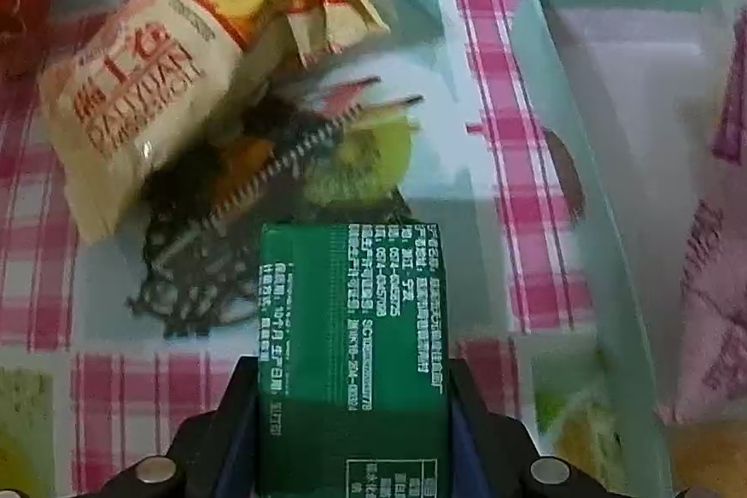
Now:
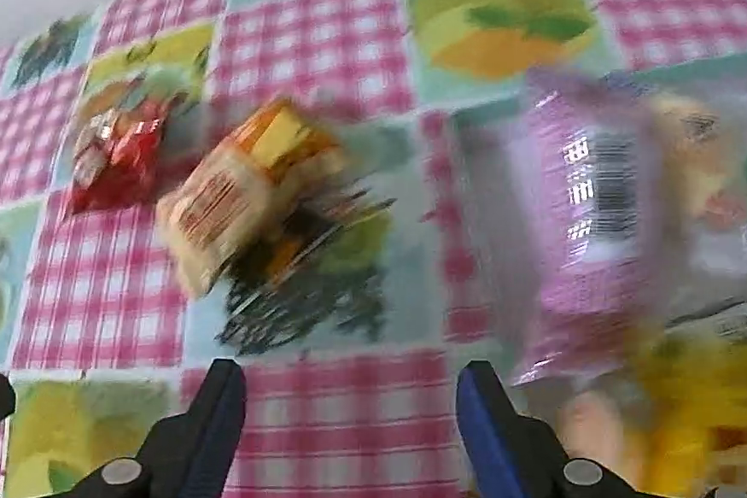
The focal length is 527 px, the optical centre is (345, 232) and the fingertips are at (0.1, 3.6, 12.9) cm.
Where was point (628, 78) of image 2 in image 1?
out of view
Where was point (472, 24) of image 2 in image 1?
out of view
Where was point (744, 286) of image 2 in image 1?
out of view
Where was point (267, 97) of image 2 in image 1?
out of view
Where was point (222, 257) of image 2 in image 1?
[146, 165]
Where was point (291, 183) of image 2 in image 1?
[270, 49]
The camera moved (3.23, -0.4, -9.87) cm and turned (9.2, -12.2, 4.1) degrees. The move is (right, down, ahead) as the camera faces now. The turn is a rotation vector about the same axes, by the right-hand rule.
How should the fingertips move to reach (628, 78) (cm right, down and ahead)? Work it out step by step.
Match in image 1: out of view, so can't triangulate
Estimated depth ≈ 23.9 cm
Right of the camera ≈ 14.9 cm
Down from the camera ≈ -8.1 cm
Offset = (right, down, depth) - fingertips = (14.9, -8.1, 23.9) - (0.1, 3.6, 12.9) = (14.8, -11.7, 11.0) cm
Would the fingertips close on that exact spot? no
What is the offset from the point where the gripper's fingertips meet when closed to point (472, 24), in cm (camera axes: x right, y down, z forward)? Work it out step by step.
Match in image 1: out of view, so can't triangulate
Estimated depth ≈ 29.3 cm
Right of the camera ≈ 7.7 cm
Down from the camera ≈ -12.5 cm
Offset = (right, down, depth) - fingertips = (7.7, -12.5, 29.3) - (0.1, 3.6, 12.9) = (7.6, -16.1, 16.4) cm
Would the fingertips close on that exact spot? no
